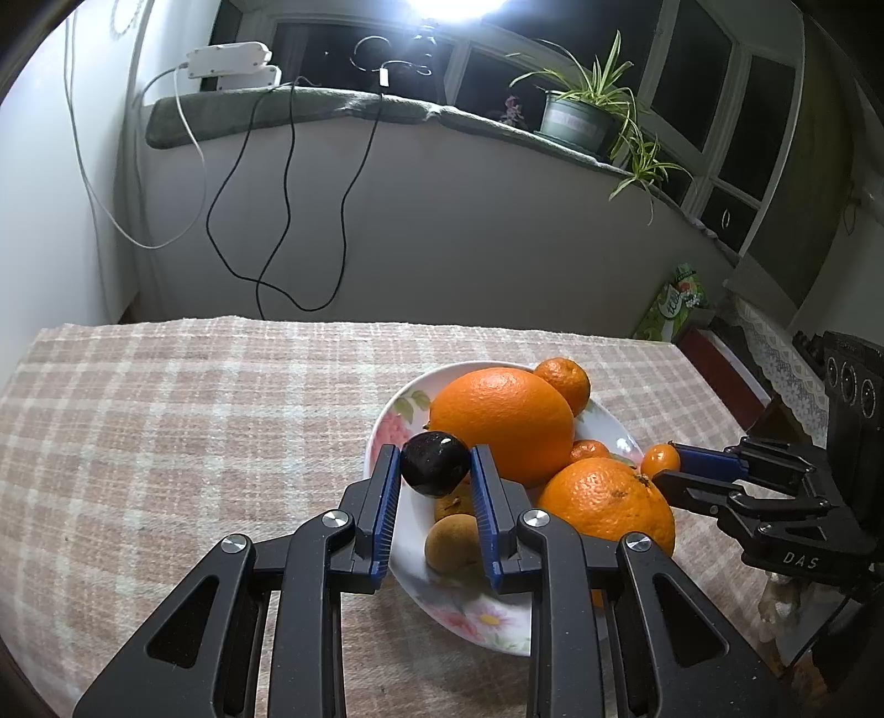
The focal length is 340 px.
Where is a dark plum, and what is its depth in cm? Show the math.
Pixel: (435, 463)
Endpoints: (407, 441), (459, 483)
Size in pixels = sqrt((459 - 407)^2 + (483 - 441)^2) = 67 px
Physical size: about 2.4 cm
Depth = focal length * physical size / size in pixels = 340 * 2.4 / 67 = 12.2 cm
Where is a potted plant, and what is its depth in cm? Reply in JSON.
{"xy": [578, 111], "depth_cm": 46.1}
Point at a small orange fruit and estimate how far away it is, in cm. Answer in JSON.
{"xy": [661, 459], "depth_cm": 14.9}
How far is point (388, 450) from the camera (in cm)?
11.6
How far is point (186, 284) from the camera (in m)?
0.434
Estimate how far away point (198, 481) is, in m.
0.144
